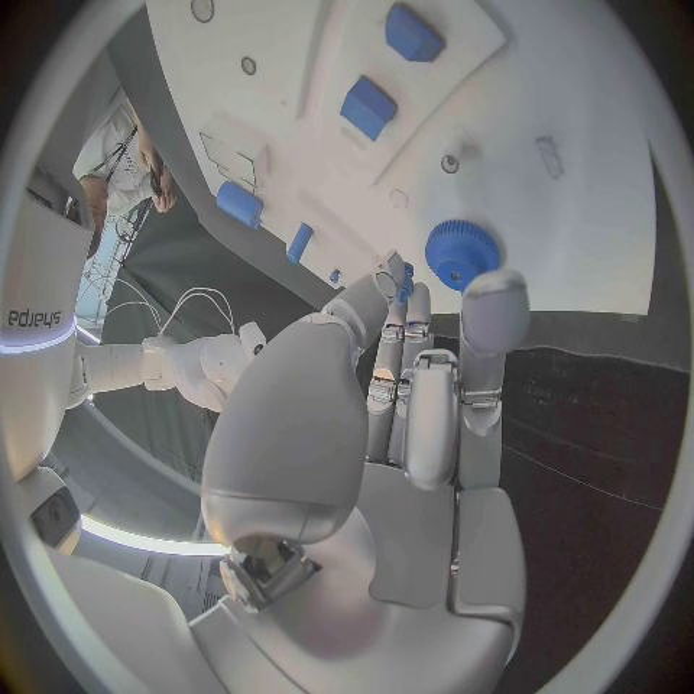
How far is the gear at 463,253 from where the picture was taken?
About 12 cm from the camera.
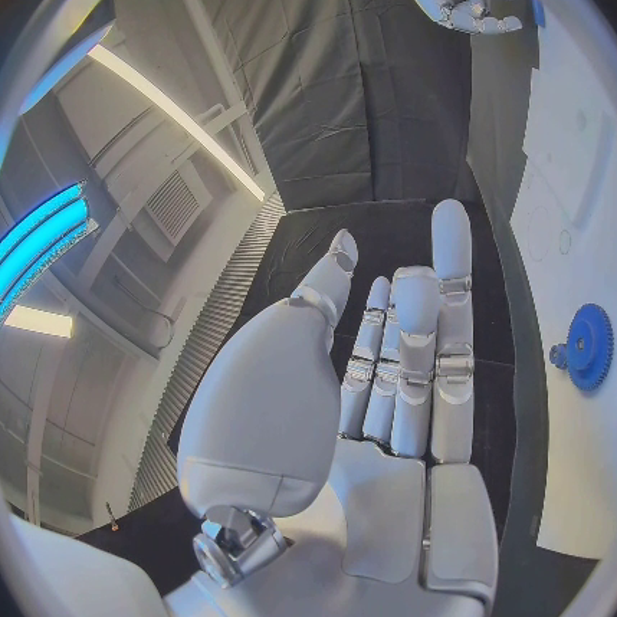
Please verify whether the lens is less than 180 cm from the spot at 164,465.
Yes.
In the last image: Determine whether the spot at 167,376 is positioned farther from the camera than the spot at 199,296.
No.
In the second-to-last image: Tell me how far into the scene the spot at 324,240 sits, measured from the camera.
23 cm or so.
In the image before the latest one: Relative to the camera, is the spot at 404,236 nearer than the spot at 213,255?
Yes.
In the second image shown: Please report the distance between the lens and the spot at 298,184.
The depth is 130 cm.
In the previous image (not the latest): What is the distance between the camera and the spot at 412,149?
About 9 cm from the camera.
